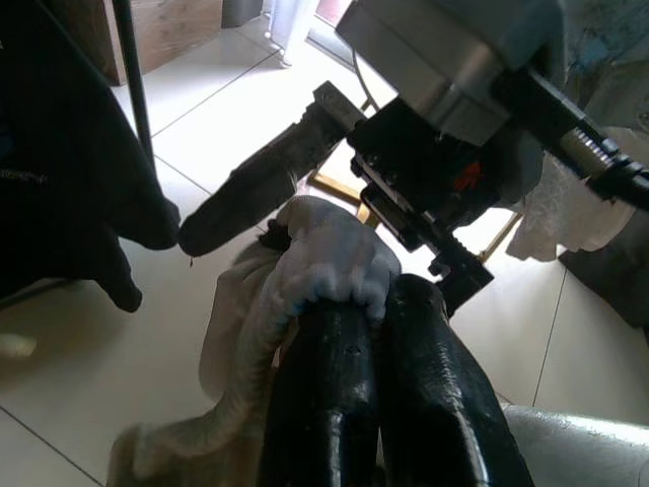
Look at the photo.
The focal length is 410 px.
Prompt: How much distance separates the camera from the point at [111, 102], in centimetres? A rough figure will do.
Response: Estimated at 36 cm.

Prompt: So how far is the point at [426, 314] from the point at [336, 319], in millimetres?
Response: My estimate is 16 mm.

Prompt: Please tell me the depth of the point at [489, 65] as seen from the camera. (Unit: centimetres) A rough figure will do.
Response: Estimated at 8 cm.

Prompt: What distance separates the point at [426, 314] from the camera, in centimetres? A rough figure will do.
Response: Close to 7 cm.

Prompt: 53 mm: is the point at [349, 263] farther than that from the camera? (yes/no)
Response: Yes.

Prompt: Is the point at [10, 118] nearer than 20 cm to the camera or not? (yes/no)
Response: No.

